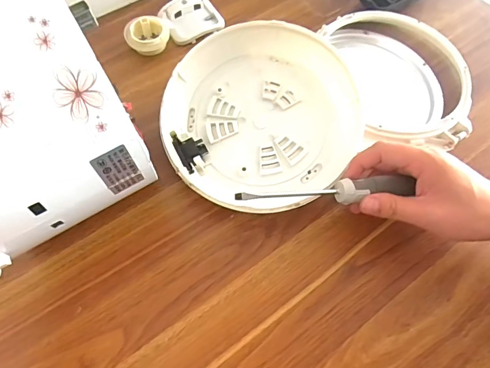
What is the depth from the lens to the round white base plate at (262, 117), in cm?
41.4
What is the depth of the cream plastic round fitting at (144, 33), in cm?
48.0
